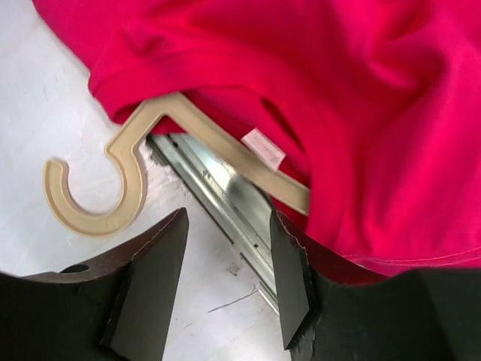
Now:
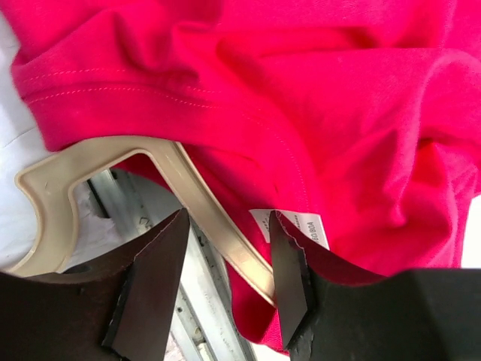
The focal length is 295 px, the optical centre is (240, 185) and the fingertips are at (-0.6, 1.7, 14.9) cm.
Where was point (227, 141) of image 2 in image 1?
[206, 76]
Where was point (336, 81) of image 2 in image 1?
out of view
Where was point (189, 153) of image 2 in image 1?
[192, 97]
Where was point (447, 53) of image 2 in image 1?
out of view
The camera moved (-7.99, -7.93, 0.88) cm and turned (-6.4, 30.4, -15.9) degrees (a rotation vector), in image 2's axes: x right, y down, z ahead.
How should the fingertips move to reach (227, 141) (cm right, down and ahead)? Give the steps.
Match in image 1: (206, 76)
Lens distortion: small
With the camera's turn undone = (206, 76) rotated by (6.4, -30.4, 15.9) degrees = (63, -24)
Disparity in y = -24 - 141 = -165 px
Pixels from centre = -24 - 185 = -209 px
Depth = (focal length * move down - pixels from centre * move ahead) / disparity = (295 * (-7.93) - (-209) * 0.88) / (-165) = (-2339.35 - (-183.92)) / (-165) = -2155.43 / (-165) = 13.1 cm
Right of the camera = (x - centre x) * depth / focal length = (227 - 240) * 13.1 / 295 = -0.6 cm
Down from the camera = (y - centre y) * depth / focal length = (141 - 185) * 13.1 / 295 = -2.0 cm
From the fingertips = (right, down, depth) - fingertips = (-0.6, -2.0, 13.1) - (-0.6, 1.7, 14.9) = (0.0, -3.7, -1.8) cm
Between the fingers? no
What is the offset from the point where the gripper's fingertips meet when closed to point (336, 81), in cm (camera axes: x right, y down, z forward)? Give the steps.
Match in image 1: out of view, so can't triangulate
Estimated depth ≈ 13.2 cm
Right of the camera = (x - centre x) * depth / focal length = (336 - 240) * 13.2 / 295 = 4.3 cm
Down from the camera = (y - centre y) * depth / focal length = (81 - 185) * 13.2 / 295 = -4.7 cm
From the fingertips = (right, down, depth) - fingertips = (4.3, -4.7, 13.2) - (-0.6, 1.7, 14.9) = (4.9, -6.4, -1.7) cm
Between the fingers? no
